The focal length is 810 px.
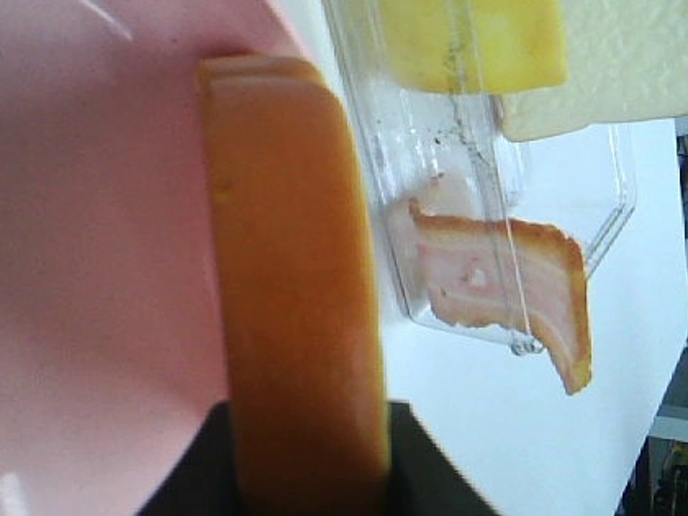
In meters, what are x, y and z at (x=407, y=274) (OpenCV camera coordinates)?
(0.024, 0.006, 0.307)

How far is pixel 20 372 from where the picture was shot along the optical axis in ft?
0.570

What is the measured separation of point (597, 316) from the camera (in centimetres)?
50.5

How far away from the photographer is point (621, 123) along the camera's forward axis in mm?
365

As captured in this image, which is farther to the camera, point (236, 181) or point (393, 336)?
point (393, 336)

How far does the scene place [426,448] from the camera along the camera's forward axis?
101 mm

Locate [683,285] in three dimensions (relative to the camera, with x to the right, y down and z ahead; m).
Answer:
(0.276, 0.022, 0.677)

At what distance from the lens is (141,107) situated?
0.194 meters

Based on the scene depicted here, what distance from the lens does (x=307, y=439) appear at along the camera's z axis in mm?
89

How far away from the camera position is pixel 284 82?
0.320 ft

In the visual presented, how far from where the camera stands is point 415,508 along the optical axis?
0.089 metres

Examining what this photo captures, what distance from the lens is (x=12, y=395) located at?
172 millimetres

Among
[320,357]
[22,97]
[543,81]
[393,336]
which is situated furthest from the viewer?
[393,336]

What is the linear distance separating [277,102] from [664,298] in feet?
1.933

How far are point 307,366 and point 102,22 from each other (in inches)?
4.91

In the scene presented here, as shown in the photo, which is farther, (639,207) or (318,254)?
(639,207)

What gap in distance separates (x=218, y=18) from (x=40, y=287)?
75 mm

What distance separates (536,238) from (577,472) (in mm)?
274

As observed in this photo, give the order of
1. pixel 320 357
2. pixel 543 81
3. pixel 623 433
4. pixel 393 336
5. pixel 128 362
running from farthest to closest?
pixel 623 433 > pixel 393 336 > pixel 543 81 > pixel 128 362 > pixel 320 357

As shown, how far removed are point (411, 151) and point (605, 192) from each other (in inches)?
5.48

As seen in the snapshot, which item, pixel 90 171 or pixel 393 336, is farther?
pixel 393 336

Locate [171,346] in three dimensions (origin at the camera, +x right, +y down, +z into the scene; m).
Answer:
(-0.045, 0.023, 0.209)

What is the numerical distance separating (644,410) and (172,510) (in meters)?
0.564
